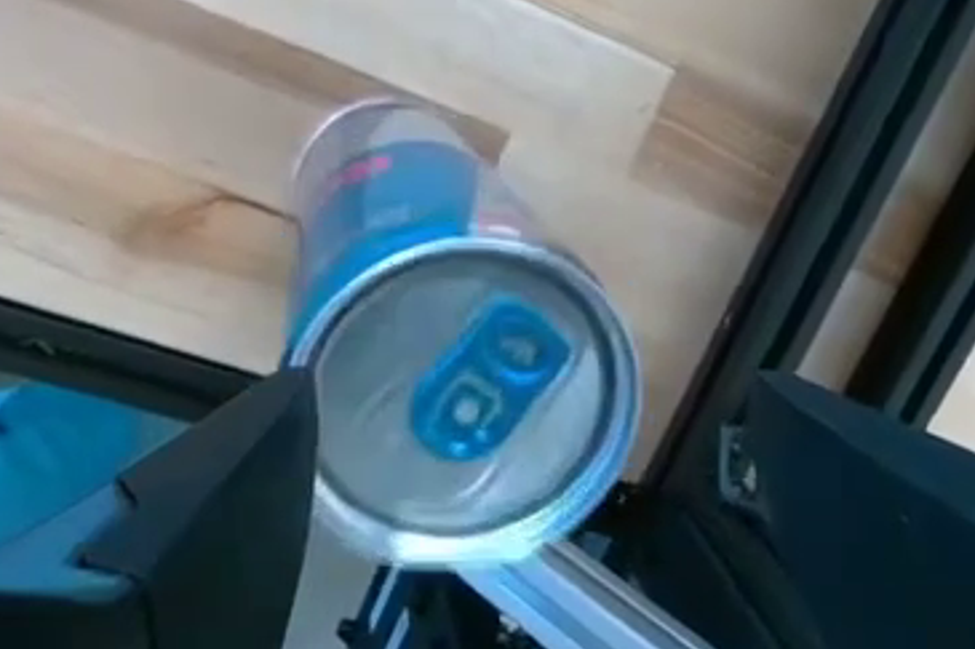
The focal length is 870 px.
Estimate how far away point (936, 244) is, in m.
0.279
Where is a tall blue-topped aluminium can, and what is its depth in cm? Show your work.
Position in the image: (460, 337)
Opposite edges: (289, 331), (623, 331)
Size in the image = 623 − 289 = 334 px
Physical size ≈ 5.0 cm
Distance = focal length × physical size / size in the image = 870 × 5.0 / 334 = 13.0 cm
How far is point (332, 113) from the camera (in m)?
0.245
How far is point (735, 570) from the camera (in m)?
0.246
